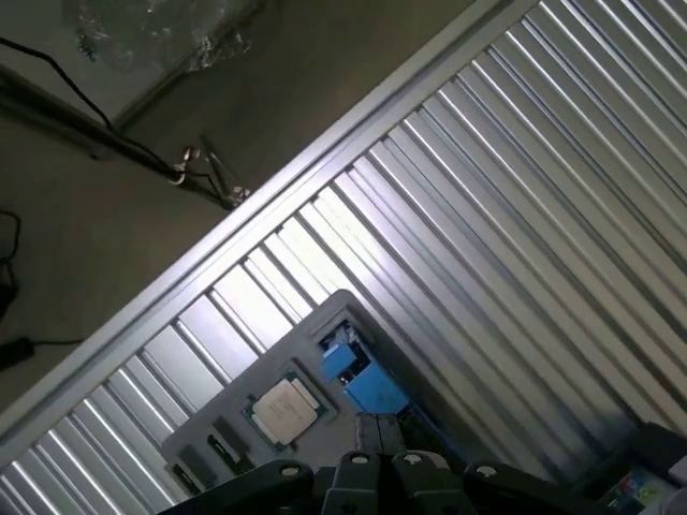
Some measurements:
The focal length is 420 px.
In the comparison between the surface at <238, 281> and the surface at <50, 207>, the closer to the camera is the surface at <238, 281>.
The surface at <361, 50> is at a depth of 4.0 feet.
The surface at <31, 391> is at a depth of 1.2 feet.
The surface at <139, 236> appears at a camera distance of 4.0 feet.
